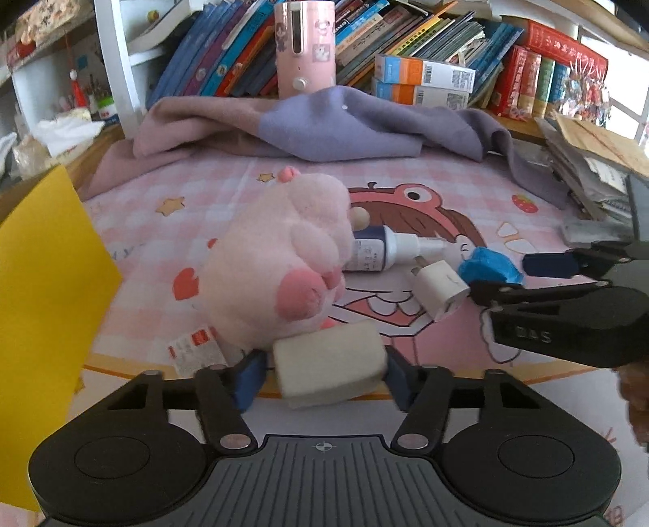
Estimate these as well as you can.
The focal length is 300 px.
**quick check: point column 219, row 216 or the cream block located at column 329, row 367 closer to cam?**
cream block located at column 329, row 367

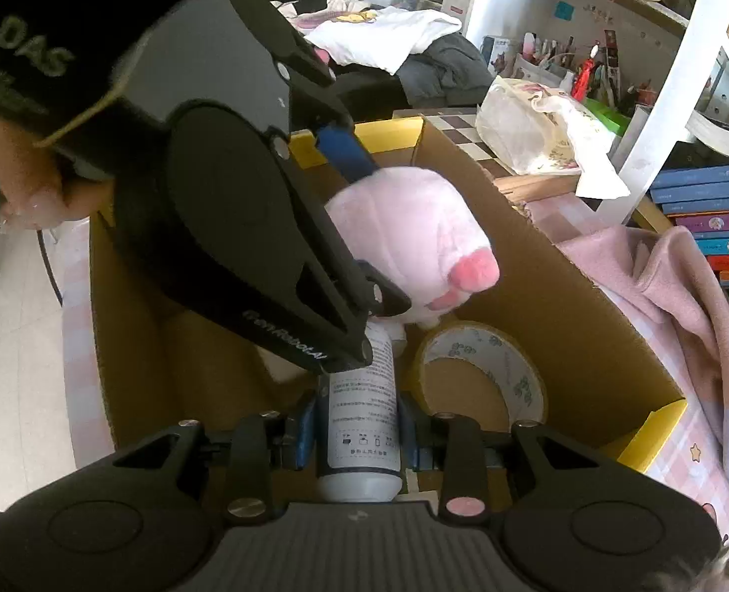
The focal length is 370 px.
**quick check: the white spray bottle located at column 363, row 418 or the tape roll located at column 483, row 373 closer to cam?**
white spray bottle

